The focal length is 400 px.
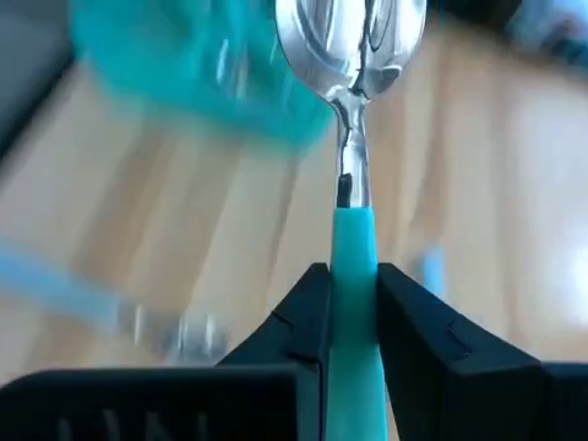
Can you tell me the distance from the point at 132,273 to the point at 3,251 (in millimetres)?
72

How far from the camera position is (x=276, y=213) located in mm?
286

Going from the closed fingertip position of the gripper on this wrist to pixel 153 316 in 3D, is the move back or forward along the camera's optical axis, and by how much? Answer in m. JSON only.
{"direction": "forward", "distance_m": 0.133}

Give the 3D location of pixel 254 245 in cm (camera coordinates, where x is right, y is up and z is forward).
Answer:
(-2.6, -1.7, 27.2)

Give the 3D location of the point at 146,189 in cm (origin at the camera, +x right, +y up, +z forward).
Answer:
(-9.8, 2.1, 27.6)

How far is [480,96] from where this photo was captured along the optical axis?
1.271 ft

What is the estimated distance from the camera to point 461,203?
0.322m

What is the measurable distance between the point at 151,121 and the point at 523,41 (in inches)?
16.66

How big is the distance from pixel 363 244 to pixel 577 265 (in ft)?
1.031

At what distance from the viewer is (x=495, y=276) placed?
297 mm

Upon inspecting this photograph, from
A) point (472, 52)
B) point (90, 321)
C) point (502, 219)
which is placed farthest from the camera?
point (472, 52)

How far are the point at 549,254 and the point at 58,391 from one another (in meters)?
0.367

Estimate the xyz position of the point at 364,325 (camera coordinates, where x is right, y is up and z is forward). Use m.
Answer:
(0.017, -0.025, 0.093)

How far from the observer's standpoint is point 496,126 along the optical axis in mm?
373

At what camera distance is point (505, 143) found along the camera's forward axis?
0.365m

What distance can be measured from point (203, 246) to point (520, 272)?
24.2 cm

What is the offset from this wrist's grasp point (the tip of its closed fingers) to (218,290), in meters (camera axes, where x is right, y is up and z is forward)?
(-0.066, -0.025, 0.146)

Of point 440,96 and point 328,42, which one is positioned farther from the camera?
point 440,96

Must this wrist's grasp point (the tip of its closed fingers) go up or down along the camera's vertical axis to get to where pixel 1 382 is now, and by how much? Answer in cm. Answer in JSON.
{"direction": "down", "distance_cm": 6.4}

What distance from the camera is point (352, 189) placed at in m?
0.103

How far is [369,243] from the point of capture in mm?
99

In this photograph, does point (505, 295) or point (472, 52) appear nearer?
point (505, 295)

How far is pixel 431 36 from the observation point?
0.413m

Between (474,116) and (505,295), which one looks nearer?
(505,295)

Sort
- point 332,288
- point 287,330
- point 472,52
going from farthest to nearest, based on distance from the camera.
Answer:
point 472,52
point 332,288
point 287,330

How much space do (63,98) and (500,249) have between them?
0.347m

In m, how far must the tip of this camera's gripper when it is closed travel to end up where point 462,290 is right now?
0.210
